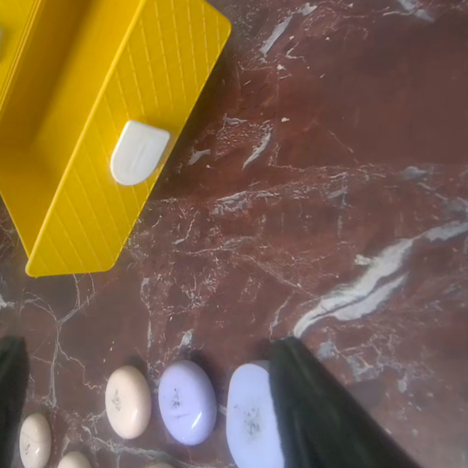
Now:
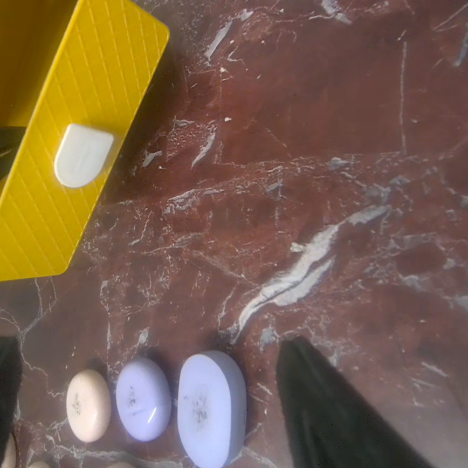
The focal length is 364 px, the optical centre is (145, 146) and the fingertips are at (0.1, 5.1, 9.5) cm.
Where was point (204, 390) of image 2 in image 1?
[257, 401]
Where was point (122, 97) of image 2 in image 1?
[179, 94]
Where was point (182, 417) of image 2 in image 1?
[231, 425]
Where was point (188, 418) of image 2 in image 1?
[238, 427]
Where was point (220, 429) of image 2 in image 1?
[274, 444]
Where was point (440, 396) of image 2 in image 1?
out of view
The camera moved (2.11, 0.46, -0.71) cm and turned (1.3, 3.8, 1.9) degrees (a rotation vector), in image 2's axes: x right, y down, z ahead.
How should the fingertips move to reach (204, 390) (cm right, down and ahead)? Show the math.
Match in image 1: (257, 401)
Lens distortion: small
Without the rotation = (257, 401) rotated by (-1.3, -3.8, -1.9) degrees = (241, 405)
Parallax in x = 241 - 204 = 37 px
Pixels from centre = 241 - 145 = 96 px
Depth = (focal length * move right - pixels from centre * move ahead) / parallax = (364 * 2.11 - 96 * (-0.71)) / 37 = (768.04 - (-68.16)) / 37 = 836.2 / 37 = 22.6 cm
Right of the camera ≈ 3.7 cm
Down from the camera ≈ 14.1 cm
Offset = (right, down, depth) - fingertips = (3.7, 14.1, 22.6) - (0.1, 5.1, 9.5) = (3.6, 9.0, 13.1) cm
Between the fingers? no
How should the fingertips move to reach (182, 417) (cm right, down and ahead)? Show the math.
Match in image 1: (231, 425)
Lens distortion: small
Without the rotation = (231, 425) rotated by (-1.3, -3.8, -1.9) degrees = (216, 432)
Parallax in x = 216 - 182 = 34 px
Pixels from centre = 216 - 145 = 71 px
Depth = (focal length * move right - pixels from centre * move ahead) / parallax = (364 * 2.11 - 71 * (-0.71)) / 34 = (768.04 - (-50.41)) / 34 = 818.45 / 34 = 24.1 cm
Right of the camera ≈ 2.5 cm
Down from the camera ≈ 16.7 cm
Offset = (right, down, depth) - fingertips = (2.5, 16.7, 24.1) - (0.1, 5.1, 9.5) = (2.4, 11.6, 14.6) cm
Between the fingers? no
